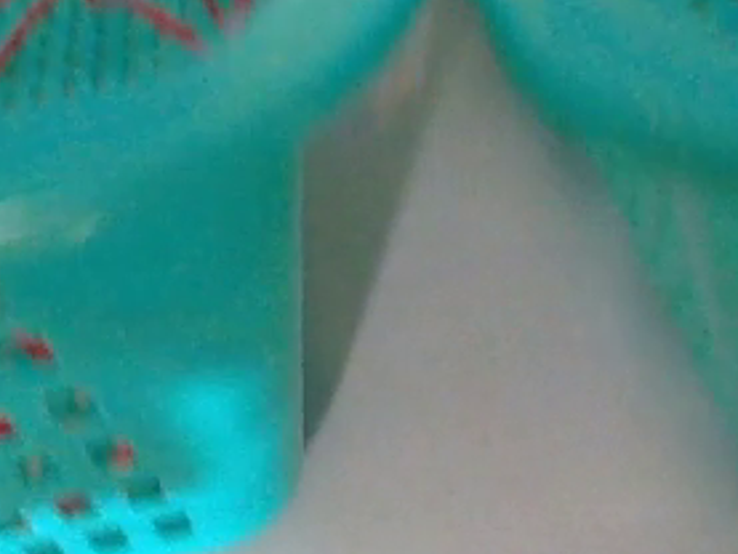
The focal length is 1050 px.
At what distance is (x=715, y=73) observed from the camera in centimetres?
7.3

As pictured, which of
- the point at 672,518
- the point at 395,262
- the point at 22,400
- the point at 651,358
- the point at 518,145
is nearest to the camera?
the point at 22,400

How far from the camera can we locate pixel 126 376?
12.1cm

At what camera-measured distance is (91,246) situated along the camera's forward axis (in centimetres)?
9.9

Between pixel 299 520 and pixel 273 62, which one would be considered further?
pixel 299 520

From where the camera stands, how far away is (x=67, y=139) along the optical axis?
0.08 metres

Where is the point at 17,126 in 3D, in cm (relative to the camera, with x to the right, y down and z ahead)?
(-2.8, -1.2, 8.5)

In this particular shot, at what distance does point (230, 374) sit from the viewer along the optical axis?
128mm

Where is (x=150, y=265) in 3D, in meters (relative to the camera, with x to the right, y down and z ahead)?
(-0.022, -0.001, 0.105)

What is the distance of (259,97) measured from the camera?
0.08m

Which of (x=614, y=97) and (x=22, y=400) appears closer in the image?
(x=614, y=97)

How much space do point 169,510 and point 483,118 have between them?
13.7cm

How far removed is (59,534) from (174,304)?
0.06m

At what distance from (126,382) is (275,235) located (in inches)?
1.05

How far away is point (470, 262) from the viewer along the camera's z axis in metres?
0.22

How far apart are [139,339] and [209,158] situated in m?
0.04

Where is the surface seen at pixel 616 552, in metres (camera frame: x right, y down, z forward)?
(0.039, 0.044, 0.164)

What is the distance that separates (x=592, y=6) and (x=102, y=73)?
0.24 metres

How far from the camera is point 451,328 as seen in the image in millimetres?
206

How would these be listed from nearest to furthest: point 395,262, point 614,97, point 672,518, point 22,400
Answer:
point 614,97 < point 22,400 < point 672,518 < point 395,262

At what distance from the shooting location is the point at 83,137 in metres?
0.08

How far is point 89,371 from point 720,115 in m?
0.07

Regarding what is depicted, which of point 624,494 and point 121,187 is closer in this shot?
point 121,187
